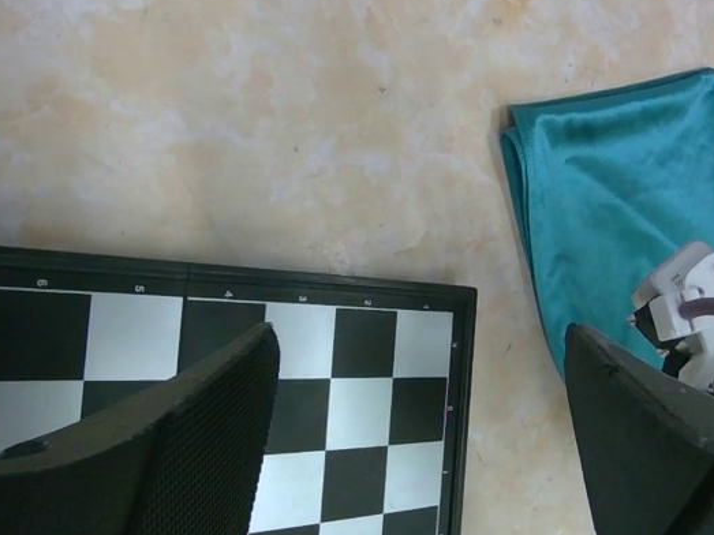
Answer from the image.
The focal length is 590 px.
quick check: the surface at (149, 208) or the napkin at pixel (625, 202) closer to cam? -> The surface at (149, 208), by the look of it.
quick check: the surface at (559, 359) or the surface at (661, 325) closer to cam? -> The surface at (661, 325), by the look of it.
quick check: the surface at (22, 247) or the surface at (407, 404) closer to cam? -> The surface at (22, 247), by the look of it.
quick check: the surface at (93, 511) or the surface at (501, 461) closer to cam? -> The surface at (93, 511), by the look of it.
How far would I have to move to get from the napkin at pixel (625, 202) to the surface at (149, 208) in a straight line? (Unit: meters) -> Estimated: 0.324 m.
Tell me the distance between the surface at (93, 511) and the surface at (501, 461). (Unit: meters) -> Close to 0.337 m.
